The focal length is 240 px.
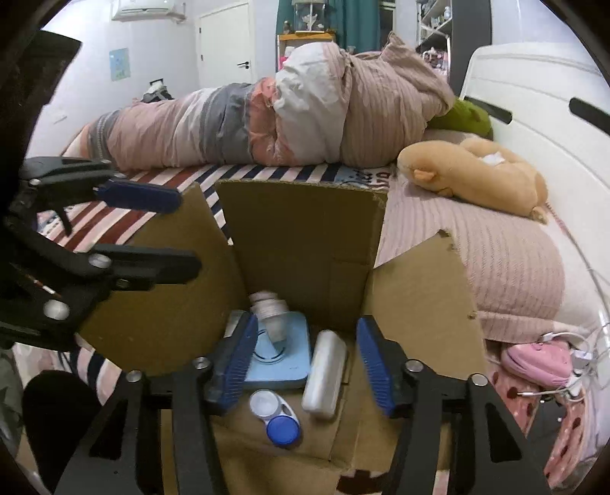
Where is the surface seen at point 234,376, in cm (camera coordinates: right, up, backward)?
(-2.7, -4.5, -7.9)

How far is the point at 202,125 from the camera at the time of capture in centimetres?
51.9

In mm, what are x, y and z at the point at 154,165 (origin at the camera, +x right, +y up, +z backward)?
(-497, 313, -614)

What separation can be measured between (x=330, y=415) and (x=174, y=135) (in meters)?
0.73

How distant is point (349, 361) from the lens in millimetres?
224

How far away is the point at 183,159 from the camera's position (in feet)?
1.95

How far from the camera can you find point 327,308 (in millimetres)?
232

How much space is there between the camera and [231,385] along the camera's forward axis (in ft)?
0.25

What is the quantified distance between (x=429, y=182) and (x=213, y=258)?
336mm

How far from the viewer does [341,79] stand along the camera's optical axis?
15.66 inches

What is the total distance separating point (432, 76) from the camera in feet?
1.27

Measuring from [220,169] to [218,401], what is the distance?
0.67m

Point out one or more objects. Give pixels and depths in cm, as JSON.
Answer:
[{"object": "ribbed pink pillow", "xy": [496, 278], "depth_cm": 20.2}, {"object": "smooth white oblong case", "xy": [324, 375], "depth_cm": 18.9}, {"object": "open corrugated cardboard box", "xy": [301, 244], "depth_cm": 18.8}, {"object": "green plush", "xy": [463, 116], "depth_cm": 49.0}, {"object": "rolled quilt", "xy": [267, 118], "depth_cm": 51.7}]

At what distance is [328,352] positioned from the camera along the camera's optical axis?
0.21m

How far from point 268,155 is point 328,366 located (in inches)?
21.51

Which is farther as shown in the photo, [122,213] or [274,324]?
[122,213]

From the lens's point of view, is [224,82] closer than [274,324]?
No

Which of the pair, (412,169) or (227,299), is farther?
(412,169)
